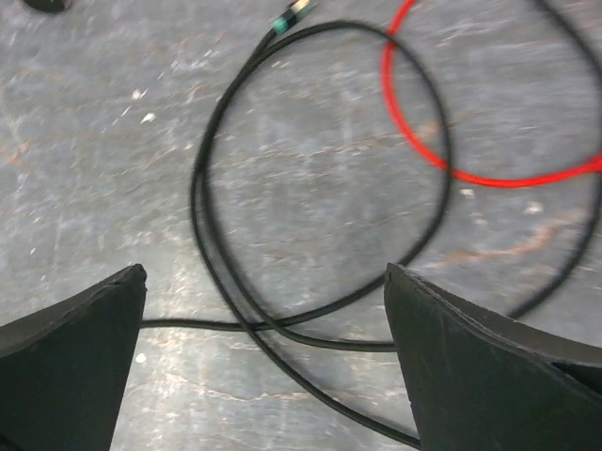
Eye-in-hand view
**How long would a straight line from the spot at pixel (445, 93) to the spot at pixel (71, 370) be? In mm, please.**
321 mm

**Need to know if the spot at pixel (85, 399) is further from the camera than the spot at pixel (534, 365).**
yes

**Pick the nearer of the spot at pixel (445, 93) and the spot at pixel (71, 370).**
the spot at pixel (71, 370)

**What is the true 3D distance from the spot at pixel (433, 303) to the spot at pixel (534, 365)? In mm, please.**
40 mm

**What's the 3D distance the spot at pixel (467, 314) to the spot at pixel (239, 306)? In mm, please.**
240 mm

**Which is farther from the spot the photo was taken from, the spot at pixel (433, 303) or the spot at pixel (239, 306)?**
the spot at pixel (239, 306)

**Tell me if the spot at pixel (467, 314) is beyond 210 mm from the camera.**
no

